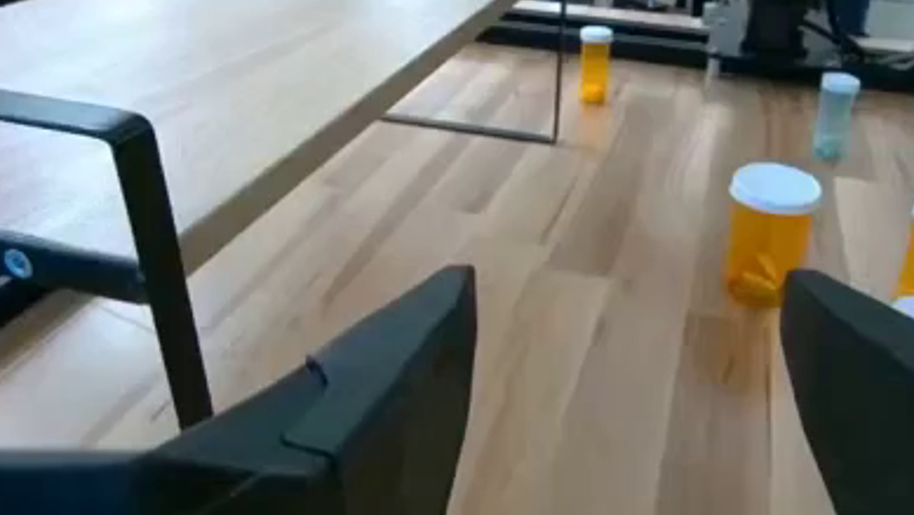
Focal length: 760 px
To get my fingers lined up with the white cap located at (774, 189), which way and how far do I move sideways?
(1) right 91 mm
(2) left 91 mm
-> 1
Forward gap along the tool axis between gripper tips and the white cap located at (774, 189)?
(1) 78 mm
(2) 42 mm
(3) 144 mm
(4) 266 mm
-> 4
